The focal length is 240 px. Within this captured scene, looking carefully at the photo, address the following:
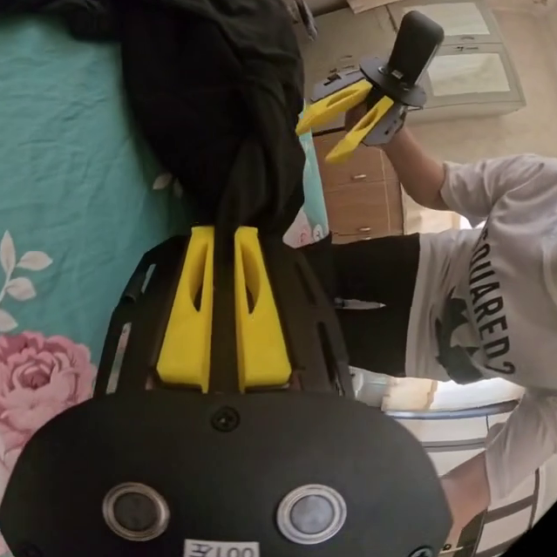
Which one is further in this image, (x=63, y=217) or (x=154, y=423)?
(x=63, y=217)

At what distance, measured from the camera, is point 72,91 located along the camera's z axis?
0.09m

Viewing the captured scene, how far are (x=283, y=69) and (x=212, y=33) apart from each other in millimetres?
130

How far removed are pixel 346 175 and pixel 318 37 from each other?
3.911ft

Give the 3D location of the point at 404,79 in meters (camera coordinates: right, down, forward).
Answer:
(0.152, -0.202, 0.194)

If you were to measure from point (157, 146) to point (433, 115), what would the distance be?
2135mm

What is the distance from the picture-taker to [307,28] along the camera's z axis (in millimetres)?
1115

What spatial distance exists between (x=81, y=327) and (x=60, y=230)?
61mm

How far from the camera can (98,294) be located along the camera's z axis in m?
0.13

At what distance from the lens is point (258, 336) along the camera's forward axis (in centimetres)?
7.6

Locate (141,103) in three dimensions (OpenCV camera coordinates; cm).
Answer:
(-9.4, -12.2, 12.4)

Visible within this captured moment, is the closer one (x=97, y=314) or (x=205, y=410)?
(x=205, y=410)

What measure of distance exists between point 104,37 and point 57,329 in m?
0.21

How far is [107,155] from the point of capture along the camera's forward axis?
12.2 centimetres

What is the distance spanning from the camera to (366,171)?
176.2 cm

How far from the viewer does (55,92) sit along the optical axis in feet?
0.25

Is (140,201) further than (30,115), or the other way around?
(140,201)

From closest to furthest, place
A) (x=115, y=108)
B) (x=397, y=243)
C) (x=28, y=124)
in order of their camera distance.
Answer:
1. (x=28, y=124)
2. (x=115, y=108)
3. (x=397, y=243)

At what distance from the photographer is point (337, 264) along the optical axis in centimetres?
61.9

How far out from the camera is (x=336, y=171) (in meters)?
1.84

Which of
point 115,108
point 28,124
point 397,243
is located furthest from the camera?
point 397,243

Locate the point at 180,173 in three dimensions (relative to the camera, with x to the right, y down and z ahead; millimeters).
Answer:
(-74, -80, 166)

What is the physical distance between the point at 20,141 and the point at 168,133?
0.10 m
